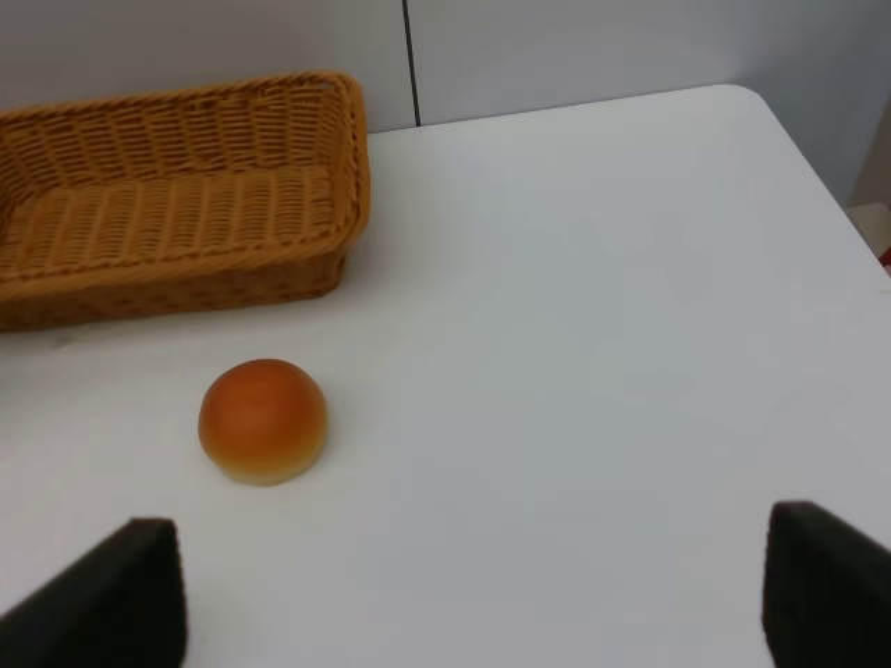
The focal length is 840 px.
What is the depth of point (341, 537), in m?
0.42
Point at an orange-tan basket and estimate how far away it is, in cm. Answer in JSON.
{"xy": [167, 285], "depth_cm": 50.9}
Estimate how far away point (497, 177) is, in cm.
61.3
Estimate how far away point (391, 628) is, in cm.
39.0
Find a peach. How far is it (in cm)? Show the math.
Location: (263, 420)
Endpoints: (199, 422), (327, 422)
Span in pixels = 327 - 199 = 128 px
Physical span ≈ 6.5 cm
Depth = focal length × physical span / span in pixels = 840 × 6.5 / 128 = 42.7 cm
